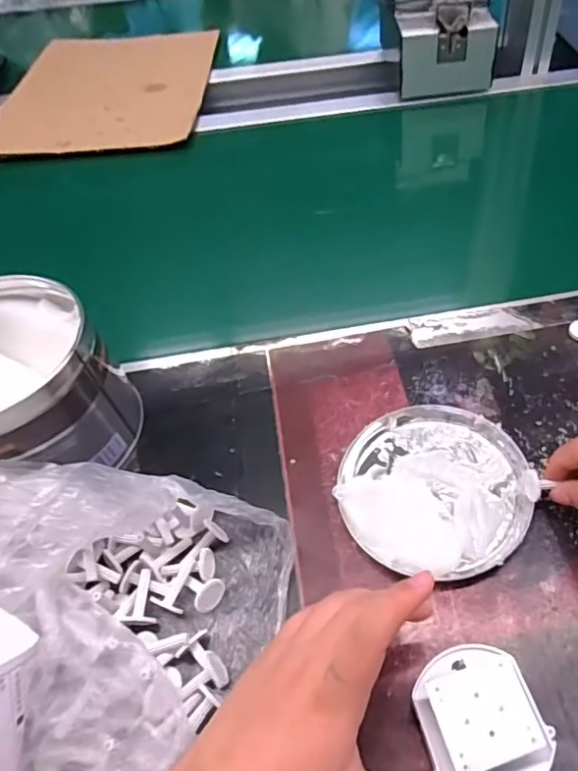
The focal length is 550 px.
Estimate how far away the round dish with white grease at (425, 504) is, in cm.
37.3
